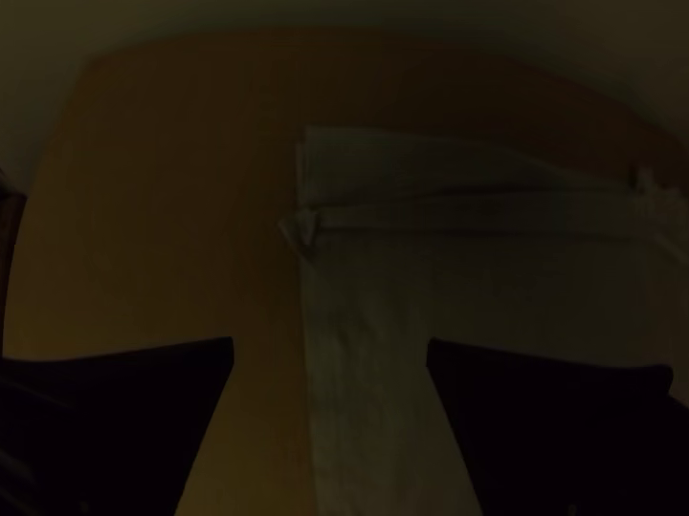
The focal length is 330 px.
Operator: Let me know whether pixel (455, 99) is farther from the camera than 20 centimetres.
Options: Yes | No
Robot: Yes
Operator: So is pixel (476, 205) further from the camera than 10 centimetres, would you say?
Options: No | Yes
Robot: Yes
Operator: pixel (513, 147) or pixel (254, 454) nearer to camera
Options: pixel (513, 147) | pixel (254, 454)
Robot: pixel (254, 454)
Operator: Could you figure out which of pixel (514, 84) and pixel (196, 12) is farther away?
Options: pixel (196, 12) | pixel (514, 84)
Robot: pixel (514, 84)
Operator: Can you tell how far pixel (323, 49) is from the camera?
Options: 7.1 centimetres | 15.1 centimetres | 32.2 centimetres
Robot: 32.2 centimetres
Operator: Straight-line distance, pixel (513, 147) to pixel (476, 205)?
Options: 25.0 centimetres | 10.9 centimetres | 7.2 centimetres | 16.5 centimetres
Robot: 10.9 centimetres
